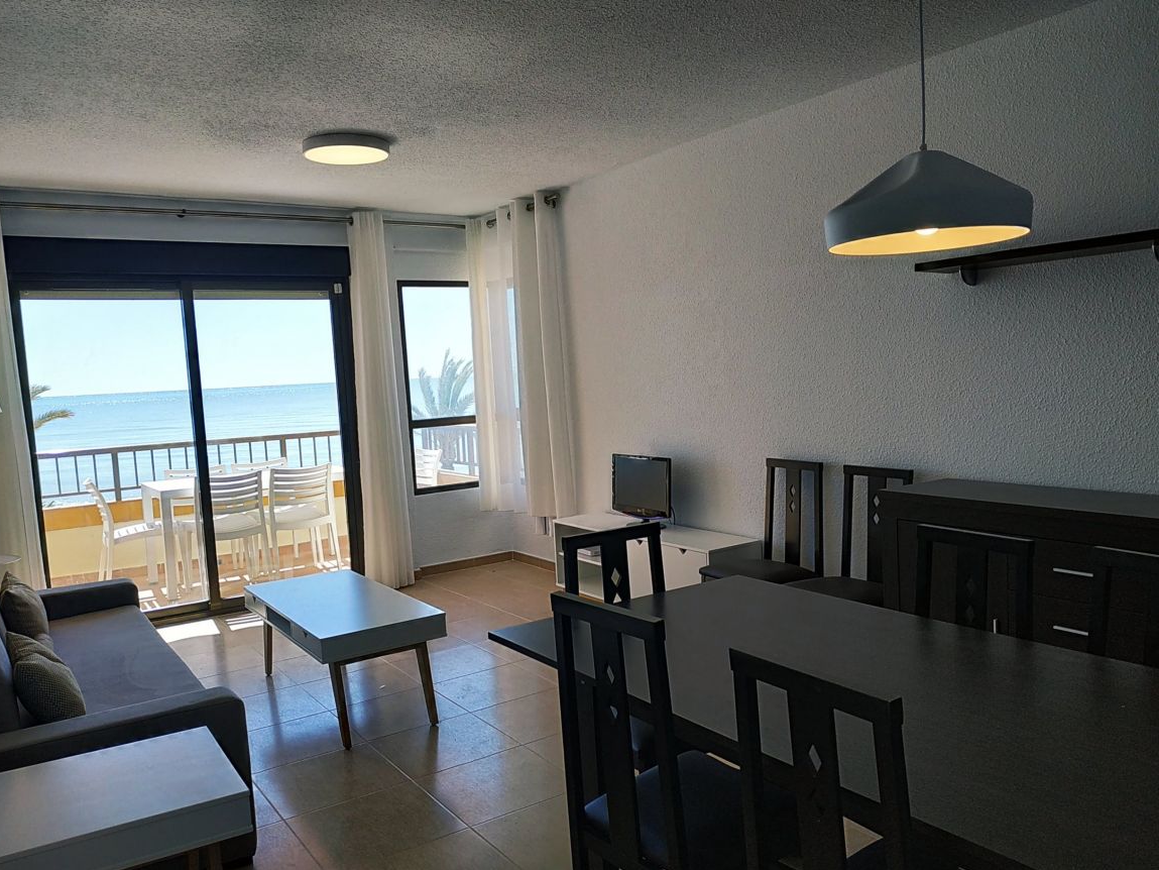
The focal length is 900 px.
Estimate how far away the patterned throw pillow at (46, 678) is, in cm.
260.9
